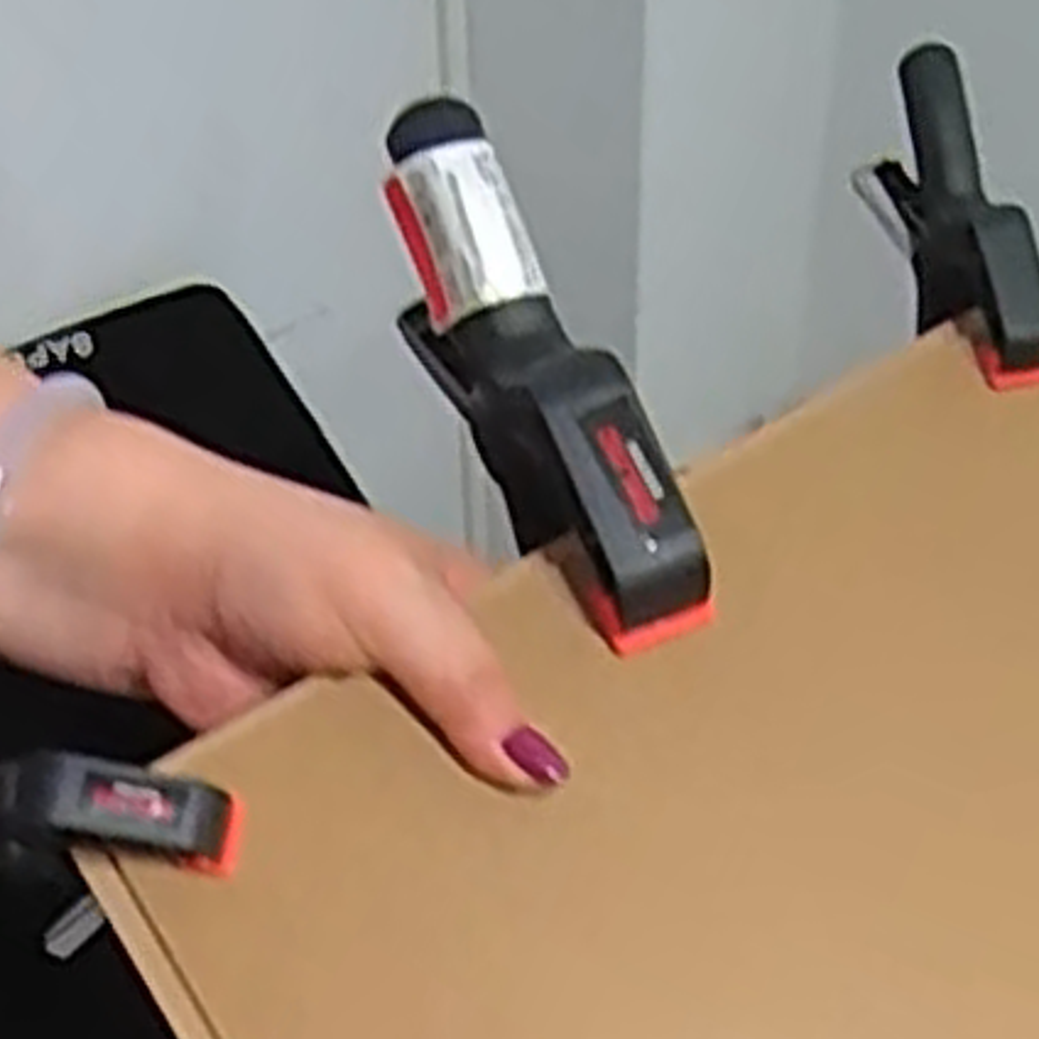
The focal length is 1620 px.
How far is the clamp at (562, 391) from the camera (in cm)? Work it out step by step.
Endpoints: (393, 120), (678, 634)
Real size ≈ 16.6 cm
Size in pixels = √((678 - 393)² + (634 - 120)²) = 588 px
Depth = focal length · real size / size in pixels = 1620 · 16.6 / 588 = 45.7 cm
